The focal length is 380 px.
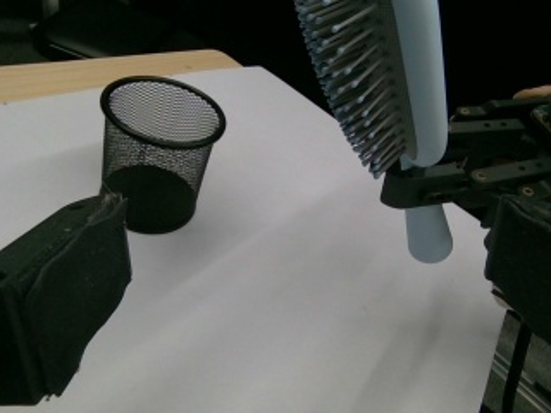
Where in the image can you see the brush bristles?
[362, 78]

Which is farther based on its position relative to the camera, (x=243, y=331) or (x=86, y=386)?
(x=243, y=331)

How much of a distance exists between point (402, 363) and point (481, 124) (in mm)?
205

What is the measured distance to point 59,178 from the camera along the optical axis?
325mm

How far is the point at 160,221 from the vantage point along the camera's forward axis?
0.311 m

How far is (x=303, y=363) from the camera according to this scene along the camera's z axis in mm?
281

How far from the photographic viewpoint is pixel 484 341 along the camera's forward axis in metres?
0.364

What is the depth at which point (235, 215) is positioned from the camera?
36.7cm

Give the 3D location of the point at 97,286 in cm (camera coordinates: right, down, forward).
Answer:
(-3.6, 1.6, 7.6)

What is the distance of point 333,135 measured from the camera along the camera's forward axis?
557mm

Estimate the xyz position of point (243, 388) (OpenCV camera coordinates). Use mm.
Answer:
(-21, 123, 254)

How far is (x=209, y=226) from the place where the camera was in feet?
1.135

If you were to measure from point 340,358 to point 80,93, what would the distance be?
0.383 metres

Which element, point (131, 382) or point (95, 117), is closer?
point (131, 382)

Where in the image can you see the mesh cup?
(160, 155)

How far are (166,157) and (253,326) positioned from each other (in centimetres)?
14.2

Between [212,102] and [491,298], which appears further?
[491,298]

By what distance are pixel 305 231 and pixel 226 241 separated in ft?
0.291

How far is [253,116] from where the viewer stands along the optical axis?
1.693ft
